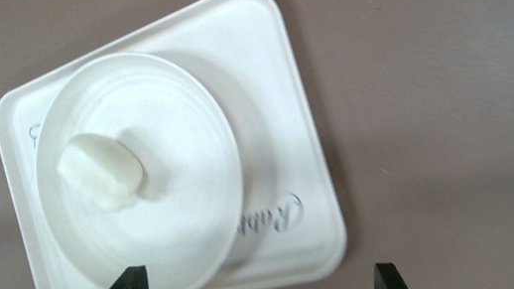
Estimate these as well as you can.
- gripper translation to the bun at (100, 171) (centimetres; use signs: + is right and up and forward): -12.6, +1.6, +12.3
- the tray at (279, 79) from gripper fingertips (centimetres): 15.1
- sideways offset of the plate at (167, 220) from fingertips (centimetres; positive means right): -8.7
